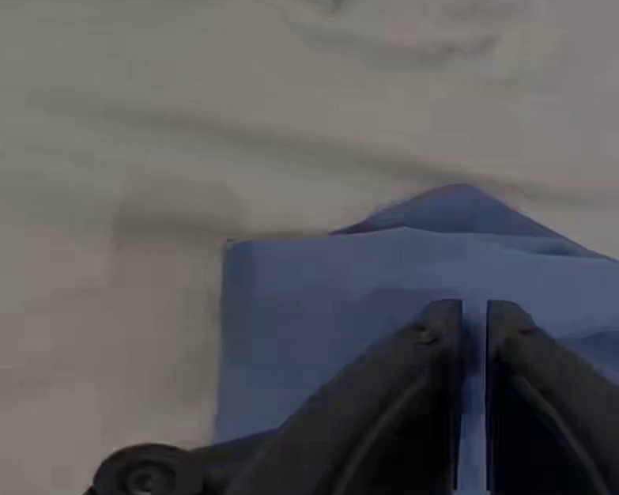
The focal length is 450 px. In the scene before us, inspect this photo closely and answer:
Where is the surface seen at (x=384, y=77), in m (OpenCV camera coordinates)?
(0.036, -0.085, 0.215)

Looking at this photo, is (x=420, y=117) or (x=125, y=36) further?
(x=420, y=117)

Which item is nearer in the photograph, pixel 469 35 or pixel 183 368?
pixel 183 368

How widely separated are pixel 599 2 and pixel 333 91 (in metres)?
0.28

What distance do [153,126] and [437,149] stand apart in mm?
133

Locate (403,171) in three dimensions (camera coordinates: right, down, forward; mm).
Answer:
(43, -35, 204)

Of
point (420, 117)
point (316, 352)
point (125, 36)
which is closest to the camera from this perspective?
point (316, 352)

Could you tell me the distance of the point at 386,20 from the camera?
22.4 cm

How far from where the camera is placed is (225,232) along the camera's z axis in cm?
18.1

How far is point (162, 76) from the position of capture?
0.618 ft

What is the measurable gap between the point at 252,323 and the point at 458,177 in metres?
0.12

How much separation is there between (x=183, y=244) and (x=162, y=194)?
2.1 centimetres

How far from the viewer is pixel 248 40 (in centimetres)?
20.2

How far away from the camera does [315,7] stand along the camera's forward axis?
21.5 cm

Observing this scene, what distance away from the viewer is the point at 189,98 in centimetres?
18.9

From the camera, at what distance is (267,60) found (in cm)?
20.2

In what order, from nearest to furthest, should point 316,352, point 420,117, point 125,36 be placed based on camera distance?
point 316,352 → point 125,36 → point 420,117

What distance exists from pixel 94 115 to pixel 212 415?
123mm

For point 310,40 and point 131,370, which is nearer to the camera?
point 131,370

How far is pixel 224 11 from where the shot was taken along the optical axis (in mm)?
203

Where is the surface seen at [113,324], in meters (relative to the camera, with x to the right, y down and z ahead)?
(-0.074, 0.032, 0.163)

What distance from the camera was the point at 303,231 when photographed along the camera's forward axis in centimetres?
18.8

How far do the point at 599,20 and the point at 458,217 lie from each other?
24.9 cm
